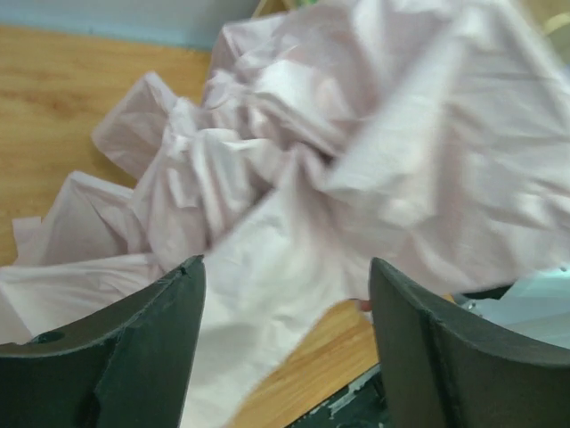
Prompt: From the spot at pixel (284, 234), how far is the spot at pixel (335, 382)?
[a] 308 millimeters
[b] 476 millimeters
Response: [b]

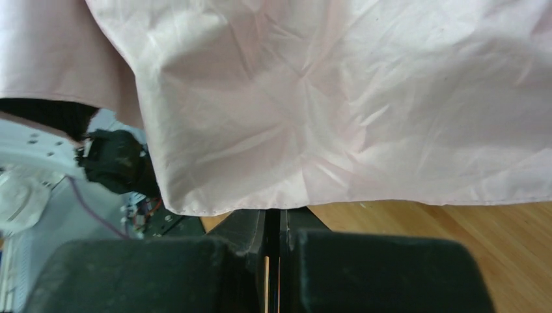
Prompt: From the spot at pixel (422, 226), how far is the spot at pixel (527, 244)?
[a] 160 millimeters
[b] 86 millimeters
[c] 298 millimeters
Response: [b]

